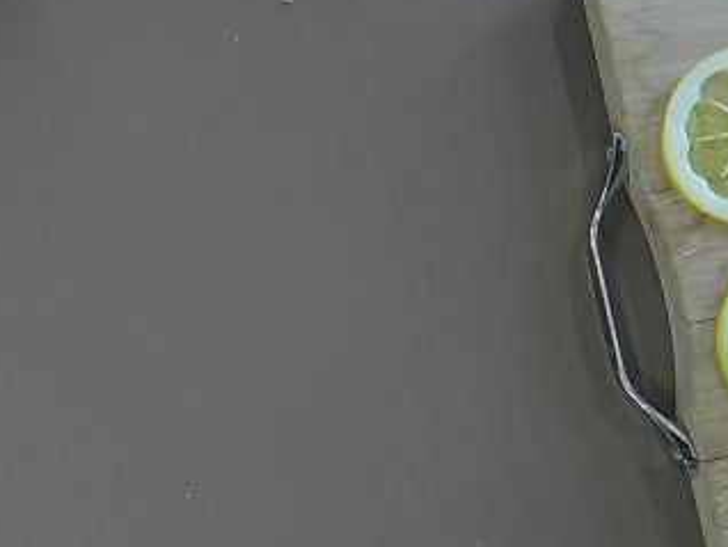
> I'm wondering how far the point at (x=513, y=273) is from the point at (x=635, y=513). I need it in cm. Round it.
9
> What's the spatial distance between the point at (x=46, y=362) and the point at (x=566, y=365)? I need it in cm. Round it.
17
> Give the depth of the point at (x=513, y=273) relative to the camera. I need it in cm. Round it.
36
